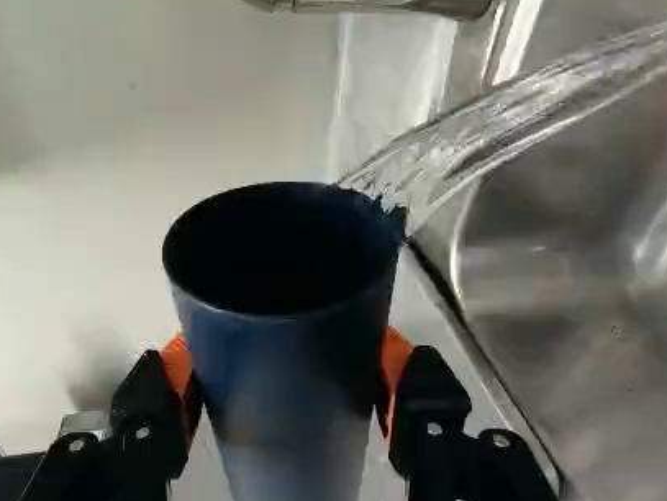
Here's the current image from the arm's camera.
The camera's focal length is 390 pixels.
<question>Am I right that the surface at (577, 177) is closer to the camera than the surface at (369, 110), or not?
A. Yes B. No</question>
<answer>A</answer>
<question>I want to know how far the surface at (605, 339) is from the camera.
A. 561 millimetres B. 381 millimetres</question>
<answer>B</answer>
<question>Along the camera's optical axis, how much farther is the surface at (299, 51) than the surface at (517, 483)?
A. 135 millimetres B. 299 millimetres C. 201 millimetres D. 91 millimetres</question>
<answer>B</answer>
